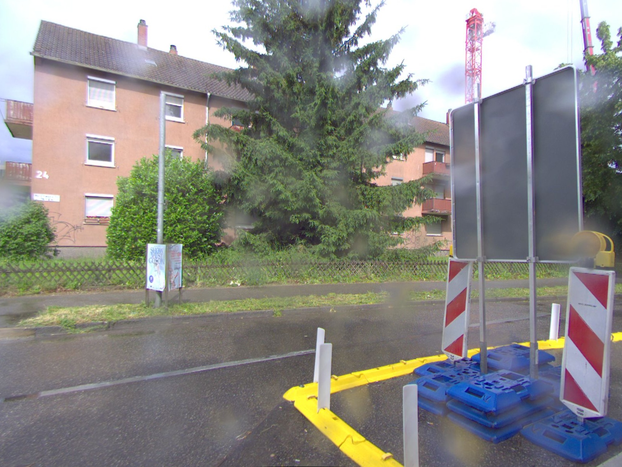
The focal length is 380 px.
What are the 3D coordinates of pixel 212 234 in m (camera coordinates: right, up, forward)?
(-4.25, -0.06, 16.38)

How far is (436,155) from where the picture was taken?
35.1 m

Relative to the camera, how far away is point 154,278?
7.19 m

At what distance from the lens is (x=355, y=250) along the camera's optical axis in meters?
14.1

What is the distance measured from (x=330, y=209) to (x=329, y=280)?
3126mm

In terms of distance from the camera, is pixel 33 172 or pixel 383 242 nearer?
pixel 383 242

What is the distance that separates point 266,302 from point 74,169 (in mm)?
15324

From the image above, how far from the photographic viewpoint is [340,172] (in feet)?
51.9

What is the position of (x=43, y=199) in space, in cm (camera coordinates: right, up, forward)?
(-1244, 154, 1756)

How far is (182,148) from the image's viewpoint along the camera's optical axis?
2095cm

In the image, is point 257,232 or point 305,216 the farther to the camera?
point 257,232

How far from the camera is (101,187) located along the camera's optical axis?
18.9m

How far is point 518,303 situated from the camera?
129 inches

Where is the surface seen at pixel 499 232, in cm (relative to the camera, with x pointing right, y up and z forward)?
(195, 1, 400)

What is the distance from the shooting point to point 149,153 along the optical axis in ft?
65.8

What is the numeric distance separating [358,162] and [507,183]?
504 inches

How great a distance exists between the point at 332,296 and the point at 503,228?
17.9ft

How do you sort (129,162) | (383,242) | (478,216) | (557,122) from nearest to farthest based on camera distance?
1. (557,122)
2. (478,216)
3. (383,242)
4. (129,162)

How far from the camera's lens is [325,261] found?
41.4 feet

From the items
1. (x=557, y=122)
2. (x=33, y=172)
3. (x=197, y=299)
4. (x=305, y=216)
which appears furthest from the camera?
(x=33, y=172)

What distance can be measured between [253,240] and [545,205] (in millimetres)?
12058

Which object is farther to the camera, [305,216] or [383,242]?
[305,216]

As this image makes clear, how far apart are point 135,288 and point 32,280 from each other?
2.27 metres
